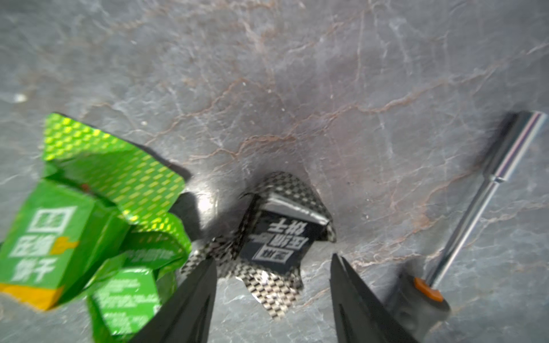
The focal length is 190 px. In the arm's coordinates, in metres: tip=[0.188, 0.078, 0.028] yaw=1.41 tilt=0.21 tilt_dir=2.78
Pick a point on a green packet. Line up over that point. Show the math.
Green packet: at (94, 211)
Spot straight below the gripper: (271, 275)
Offset right in the picture ≈ -0.074 m
Offset up in the picture ≈ 0.036 m
Picture right, in the arm's axes = (cos(yaw), sin(yaw)) = (cos(1.41), sin(1.41)) = (0.160, 0.987)
Picture up, in the arm's axes = (-sin(yaw), cos(yaw)) = (-0.987, 0.160)
Move = offset right * picture right + offset up * picture up = -0.074 * (0.160, 0.987) + 0.036 * (-0.987, 0.160) = (-0.047, -0.067) m
Target = tip + move = (0.188, 0.078) + (-0.047, -0.067) = (0.141, 0.011) m
Length of the move = sqrt((-0.047)^2 + (-0.067)^2) = 0.082 m
Lined up before moving (within 0.02 m)? 0.082 >= 0.02, so no
